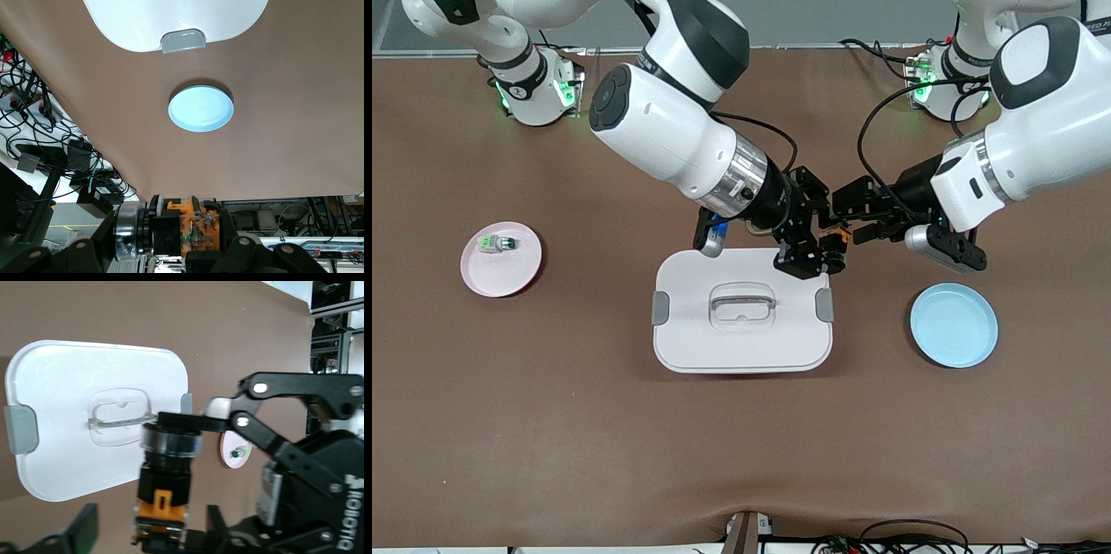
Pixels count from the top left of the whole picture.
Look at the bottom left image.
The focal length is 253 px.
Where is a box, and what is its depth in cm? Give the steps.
Pixel: (67, 418)
Opposite edges: (97, 343), (97, 491)
Size in the image = 491 - 343 = 148 px
True size: about 23.7 cm
Depth = focal length * true size / size in the image = 253 * 23.7 / 148 = 40.5 cm
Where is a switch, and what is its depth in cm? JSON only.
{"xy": [163, 490], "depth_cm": 15.0}
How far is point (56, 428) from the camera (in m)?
0.362
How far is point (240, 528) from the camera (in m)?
0.173
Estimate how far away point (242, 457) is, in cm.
94.7
